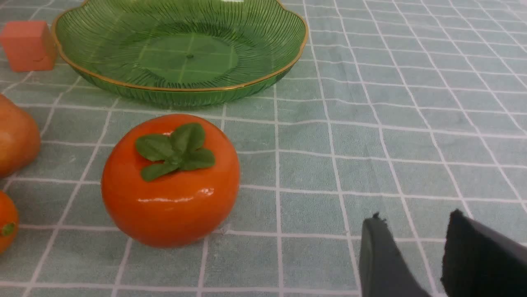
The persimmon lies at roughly 204 mm from the camera.
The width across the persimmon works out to 81 mm.
